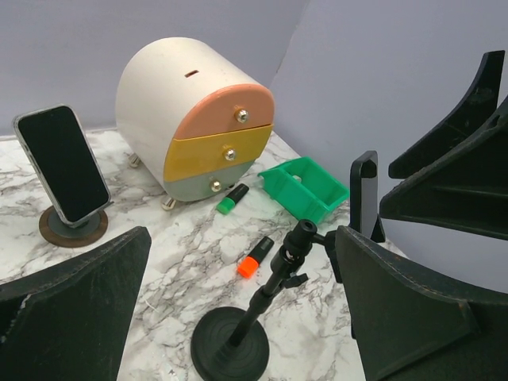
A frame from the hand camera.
Which side of centre would the phone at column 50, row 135 appear on in a copy of this photo wrongly mirrored left-to-right twice, right or left?
(a) left (b) right
-> (a) left
Would nudging the phone a little to the right in the camera's view make the gap between the phone and the gripper larger or smaller?
(a) larger (b) smaller
-> (b) smaller
